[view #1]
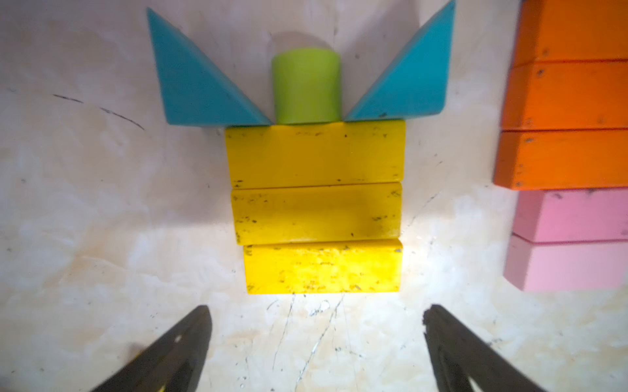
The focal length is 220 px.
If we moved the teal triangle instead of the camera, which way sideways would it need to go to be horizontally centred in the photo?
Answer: right
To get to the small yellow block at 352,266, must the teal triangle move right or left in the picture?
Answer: right
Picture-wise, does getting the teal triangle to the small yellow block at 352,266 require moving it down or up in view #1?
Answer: down
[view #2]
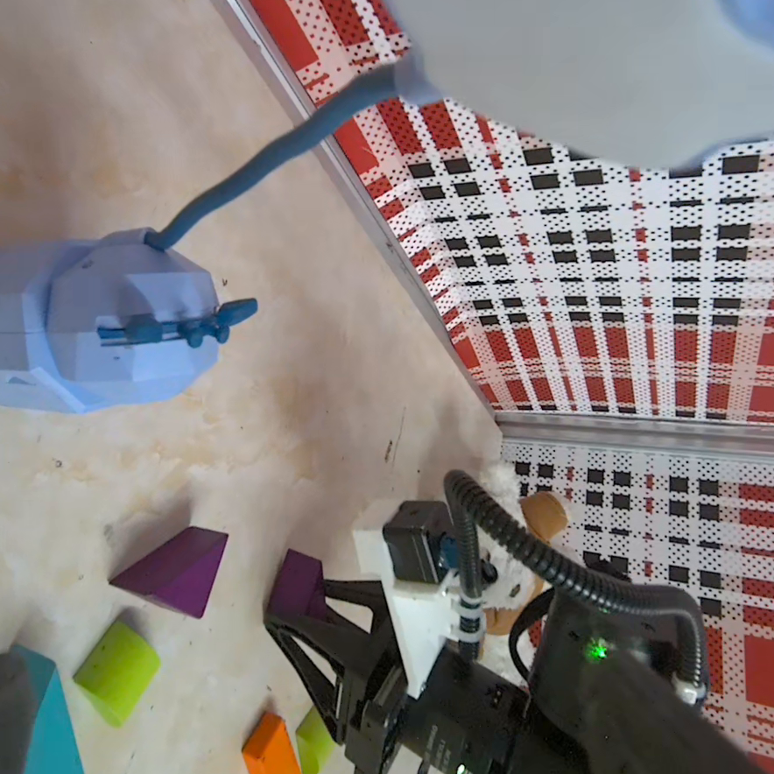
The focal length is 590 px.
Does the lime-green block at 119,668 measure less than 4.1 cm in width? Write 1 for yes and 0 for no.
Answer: 1
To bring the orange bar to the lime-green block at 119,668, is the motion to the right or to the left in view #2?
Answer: left
